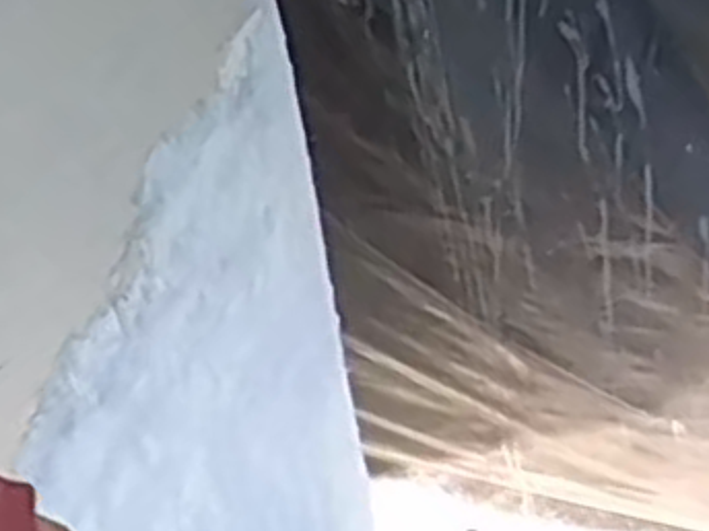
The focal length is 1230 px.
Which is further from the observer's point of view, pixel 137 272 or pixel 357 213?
pixel 357 213

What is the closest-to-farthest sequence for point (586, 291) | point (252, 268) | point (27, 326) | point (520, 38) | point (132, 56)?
point (27, 326), point (132, 56), point (252, 268), point (520, 38), point (586, 291)

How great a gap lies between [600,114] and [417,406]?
23.78 inches

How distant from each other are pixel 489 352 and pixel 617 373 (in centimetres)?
14.6

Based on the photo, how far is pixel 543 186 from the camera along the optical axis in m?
1.125

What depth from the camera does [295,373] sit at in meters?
1.031

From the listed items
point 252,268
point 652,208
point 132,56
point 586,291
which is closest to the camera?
point 132,56

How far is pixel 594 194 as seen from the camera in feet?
3.663

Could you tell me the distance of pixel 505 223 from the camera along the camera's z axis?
3.877 ft

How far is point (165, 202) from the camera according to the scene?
0.790 metres

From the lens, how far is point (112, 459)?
759 mm

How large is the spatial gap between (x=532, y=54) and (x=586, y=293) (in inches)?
12.37

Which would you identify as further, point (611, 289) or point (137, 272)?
point (611, 289)

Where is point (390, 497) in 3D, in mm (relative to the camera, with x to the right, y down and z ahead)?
(55, 350, 1853)

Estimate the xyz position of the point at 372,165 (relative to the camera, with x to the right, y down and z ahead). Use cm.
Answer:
(1.8, -9.5, 118.3)

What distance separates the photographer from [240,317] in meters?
0.902

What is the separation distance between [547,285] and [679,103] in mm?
281

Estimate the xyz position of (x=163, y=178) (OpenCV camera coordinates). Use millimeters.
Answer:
(-118, -55, 787)

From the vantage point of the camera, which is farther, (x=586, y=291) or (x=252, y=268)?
(x=586, y=291)

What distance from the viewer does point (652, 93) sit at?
3.355 ft

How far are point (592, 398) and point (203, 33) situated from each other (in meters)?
0.736

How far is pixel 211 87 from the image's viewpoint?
837 millimetres

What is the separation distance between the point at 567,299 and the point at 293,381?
354mm
